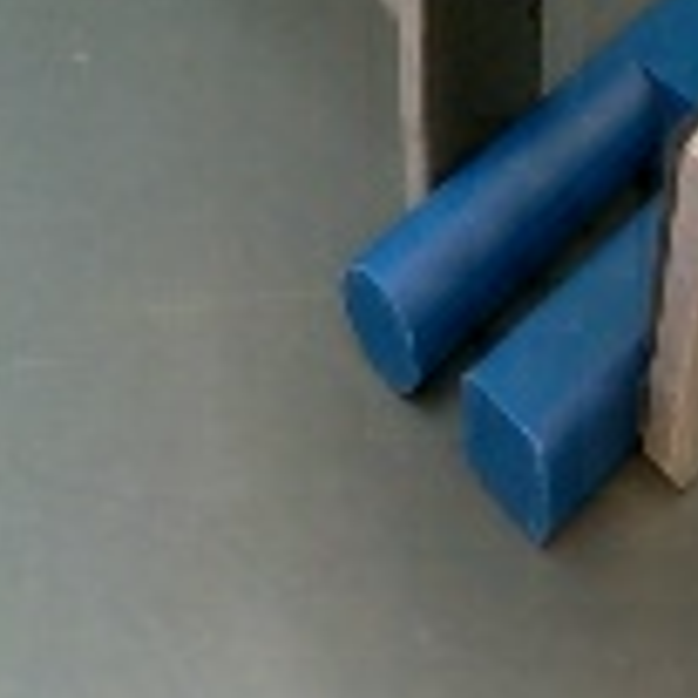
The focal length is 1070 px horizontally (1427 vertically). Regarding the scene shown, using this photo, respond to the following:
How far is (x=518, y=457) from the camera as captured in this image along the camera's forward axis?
0.423ft

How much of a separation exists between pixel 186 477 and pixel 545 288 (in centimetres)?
5.6

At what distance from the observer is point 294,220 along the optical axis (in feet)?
0.55

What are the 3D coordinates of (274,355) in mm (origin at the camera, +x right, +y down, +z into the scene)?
(-10, 1, 153)

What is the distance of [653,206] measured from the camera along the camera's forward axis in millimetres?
146

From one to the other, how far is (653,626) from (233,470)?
5.7cm

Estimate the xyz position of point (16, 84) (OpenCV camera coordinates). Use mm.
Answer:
(-55, -33, 192)

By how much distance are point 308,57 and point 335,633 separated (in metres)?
0.09

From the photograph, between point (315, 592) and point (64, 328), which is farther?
point (64, 328)

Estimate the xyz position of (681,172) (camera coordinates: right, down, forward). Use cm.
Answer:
(3.5, -1.4, 11.1)

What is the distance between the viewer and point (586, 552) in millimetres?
130

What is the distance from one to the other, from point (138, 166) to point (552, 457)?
0.08 metres

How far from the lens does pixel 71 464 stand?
14.7cm

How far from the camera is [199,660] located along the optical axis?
12.9 cm

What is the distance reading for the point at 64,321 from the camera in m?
0.16

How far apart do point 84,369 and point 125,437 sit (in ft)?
0.04

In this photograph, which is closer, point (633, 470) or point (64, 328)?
point (633, 470)

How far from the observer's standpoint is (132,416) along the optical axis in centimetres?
15.0

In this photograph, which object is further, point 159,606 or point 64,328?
point 64,328

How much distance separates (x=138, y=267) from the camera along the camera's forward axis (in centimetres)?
16.6
